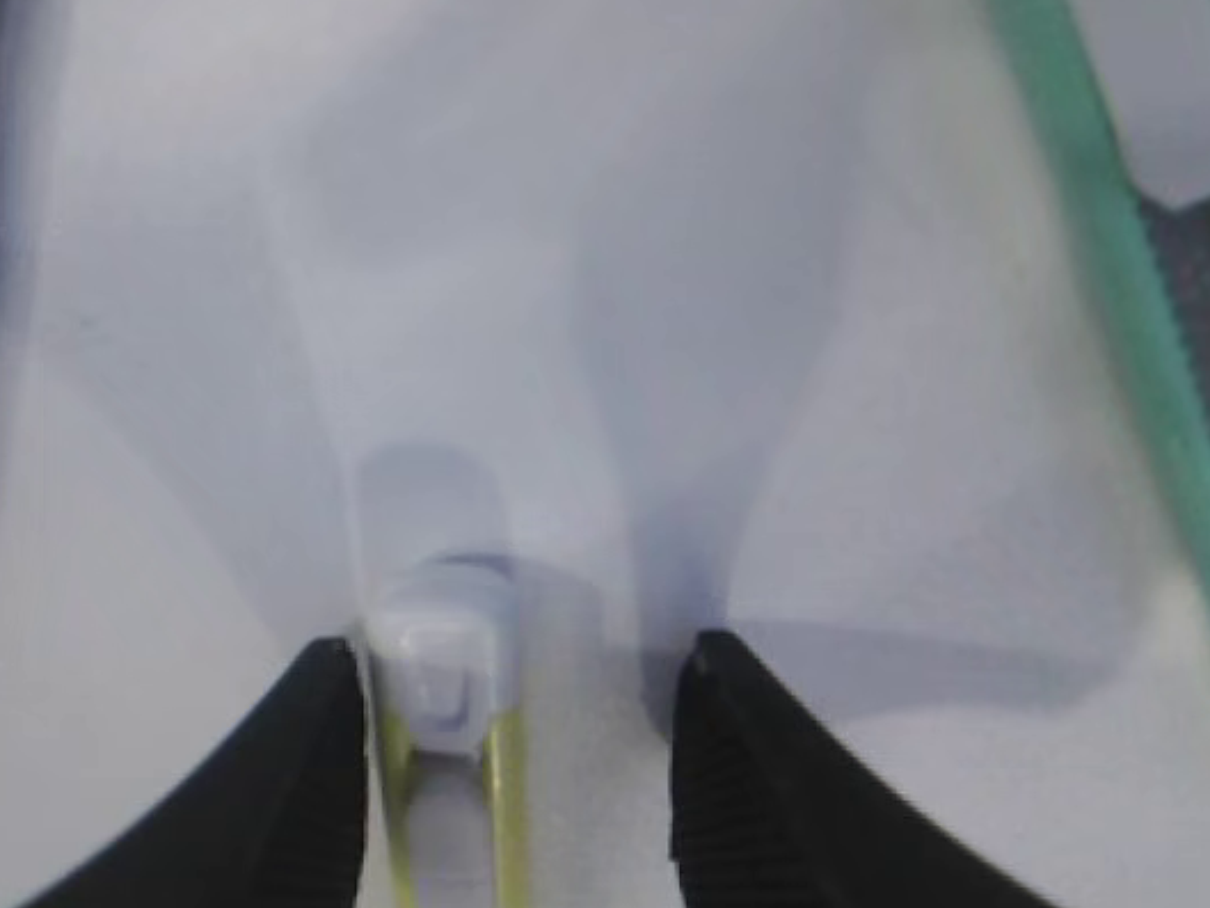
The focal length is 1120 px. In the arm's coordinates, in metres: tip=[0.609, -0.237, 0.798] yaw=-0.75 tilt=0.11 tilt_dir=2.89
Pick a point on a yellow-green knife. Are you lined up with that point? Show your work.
Yellow-green knife: pixel (449, 842)
Spot straight below the gripper: (512, 667)
Gap right in the image ≈ -0.006 m
Gap up in the image ≈ -0.013 m
Image right, in the arm's axes = (cos(yaw), sin(yaw)) = (cos(-0.75), sin(-0.75)) = (0.732, -0.682)
Image up, in the arm's axes = (-sin(yaw), cos(yaw)) = (0.682, 0.732)
Move = gap right × image right + gap up × image up = -0.006 × (0.732, -0.682) + (-0.013) × (0.682, 0.732) = (-0.013, -0.005) m
New position = tip + move = (0.609, -0.237) + (-0.013, -0.005) = (0.596, -0.242) m
Distance to move = √((-0.013)² + (-0.005)²) = 0.014 m
Lined up (within 0.02 m)? 0.014 < 0.02, so yes
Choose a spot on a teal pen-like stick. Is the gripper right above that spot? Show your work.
Teal pen-like stick: pixel (1137, 314)
Spot straight below the gripper: (512, 667)
Gap right in the image ≈ 0.052 m
Gap up in the image ≈ 0.043 m
Image right, in the arm's axes = (cos(yaw), sin(yaw)) = (cos(-0.75), sin(-0.75)) = (0.732, -0.682)
Image up, in the arm's axes = (-sin(yaw), cos(yaw)) = (0.682, 0.732)
Move = gap right × image right + gap up × image up = 0.052 × (0.732, -0.682) + 0.043 × (0.682, 0.732) = (0.067, -0.004) m
New position = tip + move = (0.609, -0.237) + (0.067, -0.004) = (0.676, -0.241) m
Distance to move = √(0.067² + (-0.004)²) = 0.067 m
Lined up (within 0.02 m)? 0.067 ≥ 0.02, so no
